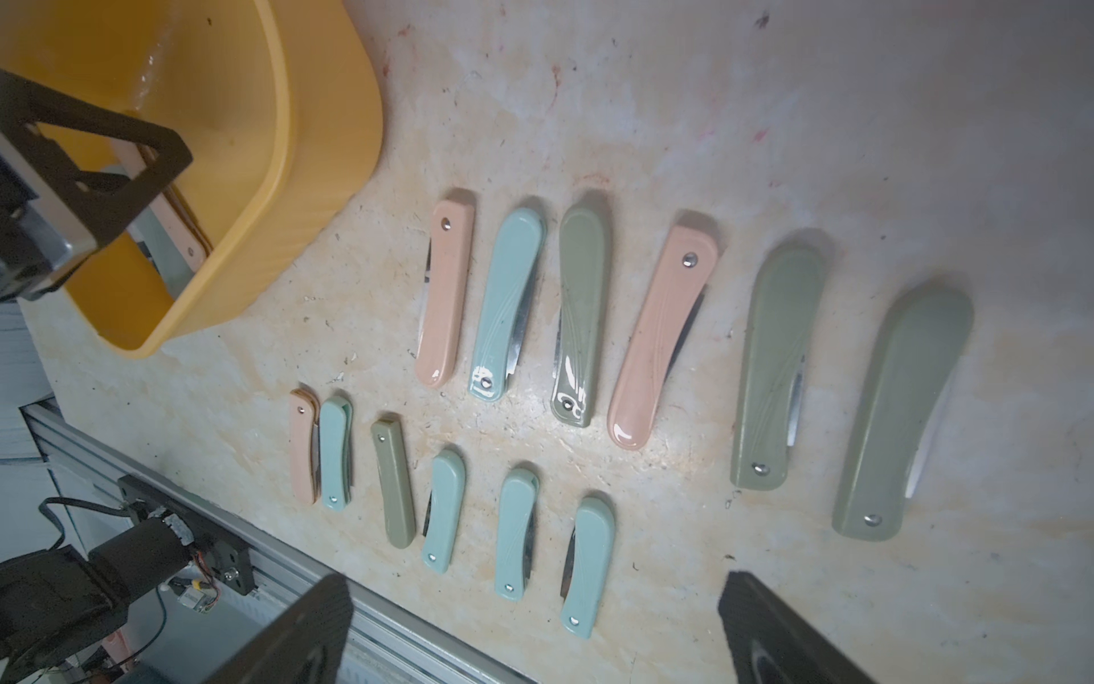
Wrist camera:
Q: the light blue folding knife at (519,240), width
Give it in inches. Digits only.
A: 0.9
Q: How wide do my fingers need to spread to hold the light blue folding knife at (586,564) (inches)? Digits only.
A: 1.0
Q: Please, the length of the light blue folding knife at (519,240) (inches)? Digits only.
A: 3.9
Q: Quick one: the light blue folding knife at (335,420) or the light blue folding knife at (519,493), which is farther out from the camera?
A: light blue folding knife at (335,420)
